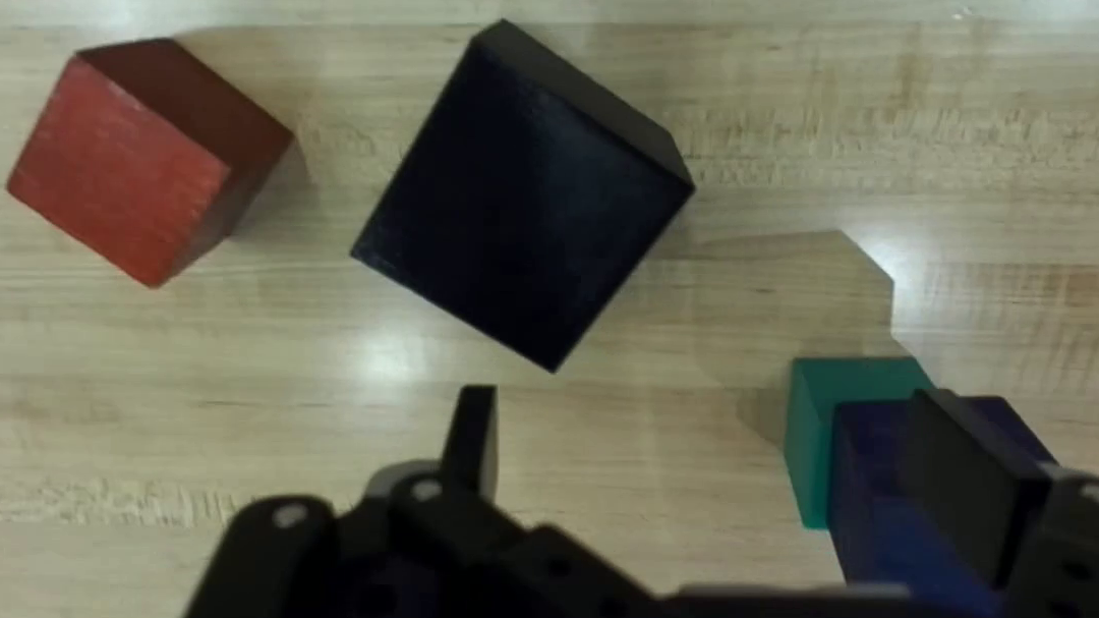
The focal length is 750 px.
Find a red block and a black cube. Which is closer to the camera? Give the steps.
Red block: at (155, 147), depth ≈ 20.7 cm
Black cube: at (539, 190), depth ≈ 18.7 cm
Comparison: 18.7 < 20.7
Closer: black cube
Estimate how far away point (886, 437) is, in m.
0.225
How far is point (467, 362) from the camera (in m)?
0.291
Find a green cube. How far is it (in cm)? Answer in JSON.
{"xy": [833, 381], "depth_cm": 26.5}
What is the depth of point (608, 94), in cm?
23.4
